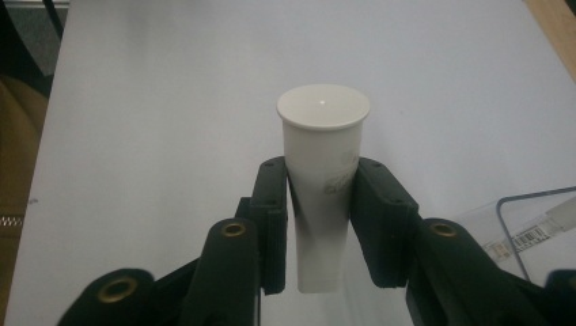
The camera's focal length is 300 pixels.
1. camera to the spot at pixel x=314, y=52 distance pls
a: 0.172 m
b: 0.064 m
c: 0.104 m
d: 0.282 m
d
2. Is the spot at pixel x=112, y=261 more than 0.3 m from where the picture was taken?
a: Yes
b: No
b
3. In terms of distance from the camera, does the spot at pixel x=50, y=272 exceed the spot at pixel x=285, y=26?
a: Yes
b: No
b
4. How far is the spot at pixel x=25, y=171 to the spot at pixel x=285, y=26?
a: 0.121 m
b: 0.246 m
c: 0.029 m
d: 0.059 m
b
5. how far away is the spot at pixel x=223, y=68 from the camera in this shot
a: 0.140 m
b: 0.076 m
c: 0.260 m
c
